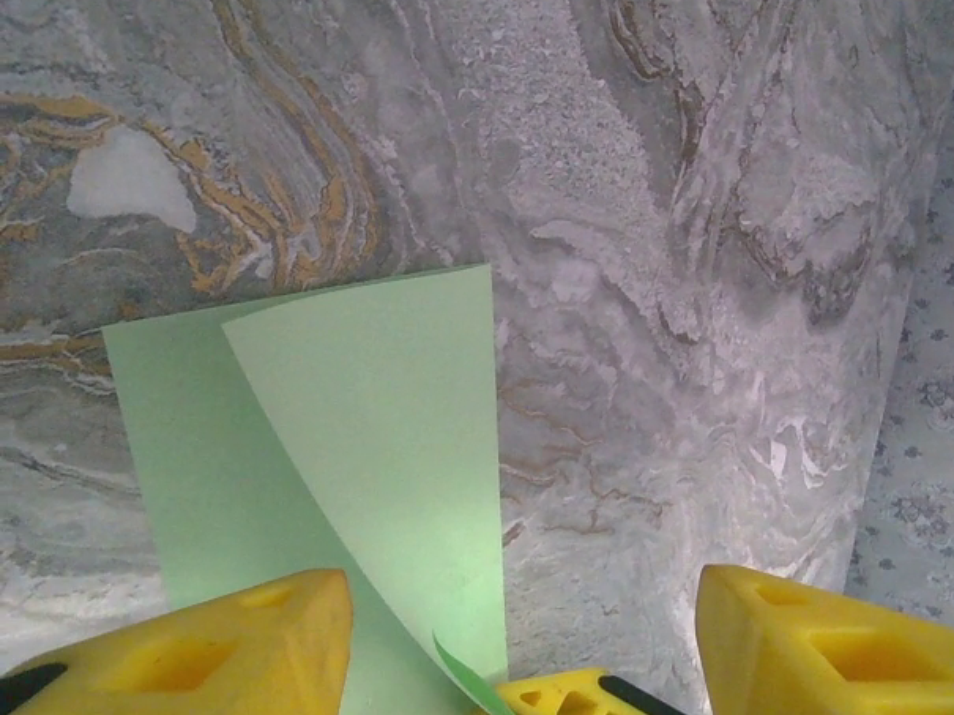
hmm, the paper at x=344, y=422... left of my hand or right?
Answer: The answer is left.
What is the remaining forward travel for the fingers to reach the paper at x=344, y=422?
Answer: That'd be 0.066 metres.
